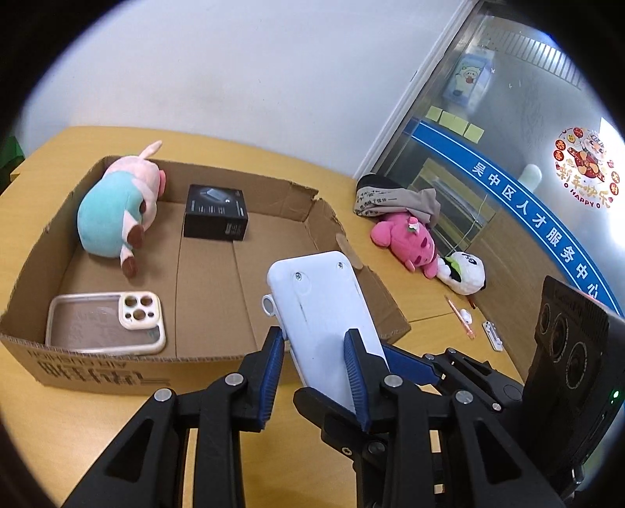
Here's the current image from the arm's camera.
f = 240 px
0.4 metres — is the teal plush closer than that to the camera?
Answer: Yes.
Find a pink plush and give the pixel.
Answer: <406, 238>
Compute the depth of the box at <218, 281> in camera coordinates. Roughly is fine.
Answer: 0.31 metres.
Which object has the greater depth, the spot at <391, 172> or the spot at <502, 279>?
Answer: The spot at <391, 172>.
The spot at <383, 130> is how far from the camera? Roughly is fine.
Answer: 0.97 metres.
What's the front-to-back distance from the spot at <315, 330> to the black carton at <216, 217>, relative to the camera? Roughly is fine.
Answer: 0.21 metres.
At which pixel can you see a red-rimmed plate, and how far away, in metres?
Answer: I can't tell, because I don't see any red-rimmed plate.
